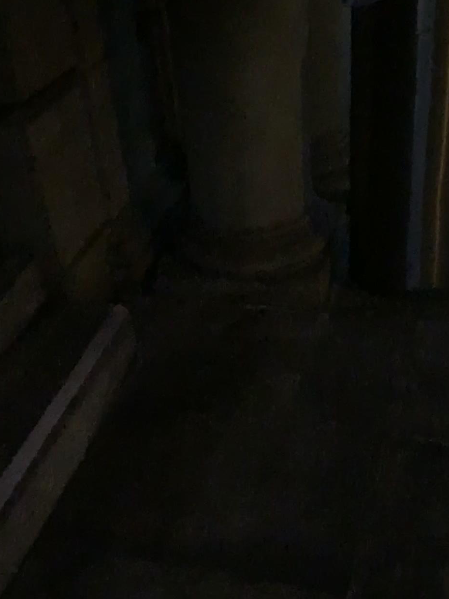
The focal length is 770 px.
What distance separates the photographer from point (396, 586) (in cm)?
162

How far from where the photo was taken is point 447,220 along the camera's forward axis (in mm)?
2332

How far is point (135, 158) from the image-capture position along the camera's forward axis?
2.65m

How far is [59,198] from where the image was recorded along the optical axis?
7.46ft

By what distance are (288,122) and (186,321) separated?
0.71 m

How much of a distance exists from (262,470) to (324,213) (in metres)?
1.28

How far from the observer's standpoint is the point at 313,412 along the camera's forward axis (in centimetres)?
208

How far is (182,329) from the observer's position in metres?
2.45

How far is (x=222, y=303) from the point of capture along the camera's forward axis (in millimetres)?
2549

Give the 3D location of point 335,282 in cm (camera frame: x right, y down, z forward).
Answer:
(37, -6, 256)

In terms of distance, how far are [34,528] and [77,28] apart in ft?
4.63

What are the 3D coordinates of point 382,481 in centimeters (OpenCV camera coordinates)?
(38, 43, 186)

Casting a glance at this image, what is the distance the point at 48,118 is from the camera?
220 cm

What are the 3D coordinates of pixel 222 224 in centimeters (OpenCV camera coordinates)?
(-1, -24, 248)

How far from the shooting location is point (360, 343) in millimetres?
2305
